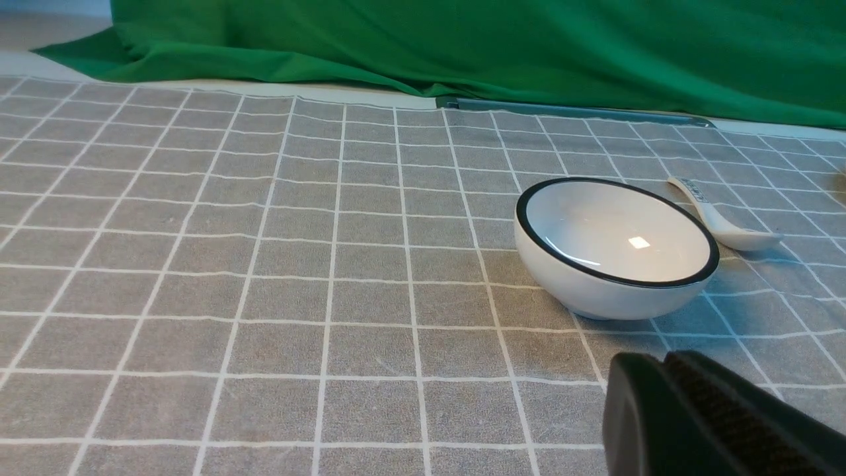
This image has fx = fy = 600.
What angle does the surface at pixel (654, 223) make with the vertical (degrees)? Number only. 45
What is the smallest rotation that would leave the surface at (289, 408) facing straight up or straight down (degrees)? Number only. 0
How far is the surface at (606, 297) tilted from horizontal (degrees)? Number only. 75
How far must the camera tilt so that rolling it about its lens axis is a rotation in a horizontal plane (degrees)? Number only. 56
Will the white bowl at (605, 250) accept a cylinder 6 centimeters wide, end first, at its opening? yes
